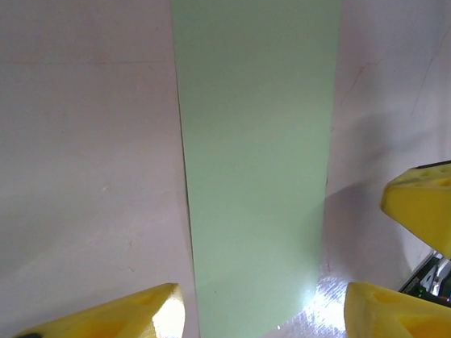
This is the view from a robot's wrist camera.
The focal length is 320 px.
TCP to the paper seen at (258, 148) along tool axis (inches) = 3.1
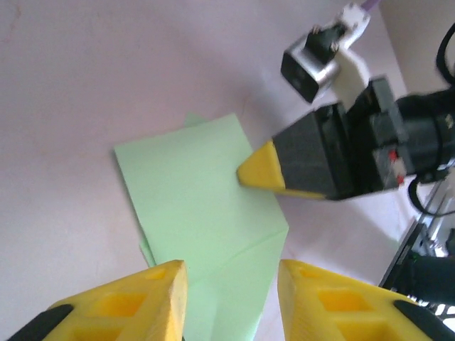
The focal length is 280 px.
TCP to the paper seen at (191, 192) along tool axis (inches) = 4.1
